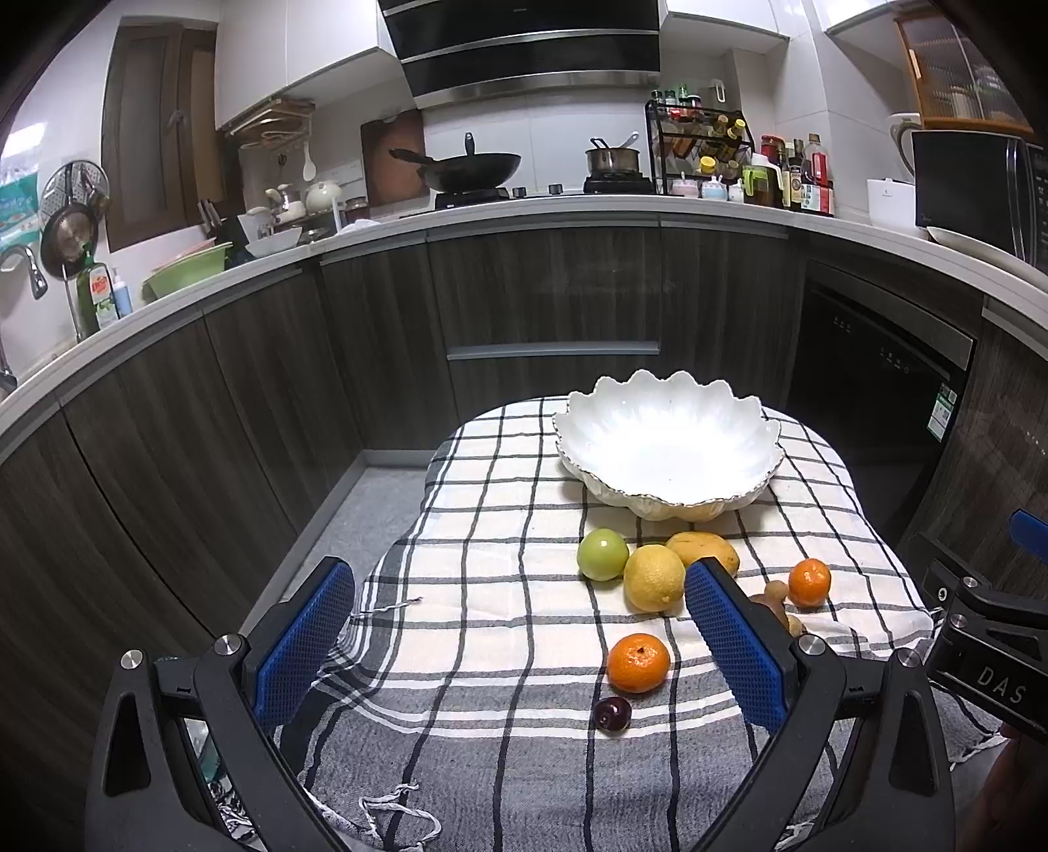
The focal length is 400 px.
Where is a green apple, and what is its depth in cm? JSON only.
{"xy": [602, 554], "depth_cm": 34.2}
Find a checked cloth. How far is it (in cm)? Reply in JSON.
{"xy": [464, 693], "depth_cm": 27.3}
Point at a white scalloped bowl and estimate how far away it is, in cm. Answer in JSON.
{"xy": [660, 447], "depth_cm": 52.0}
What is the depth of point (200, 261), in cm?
81.1
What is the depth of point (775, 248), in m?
0.784
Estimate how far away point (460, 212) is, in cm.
86.1
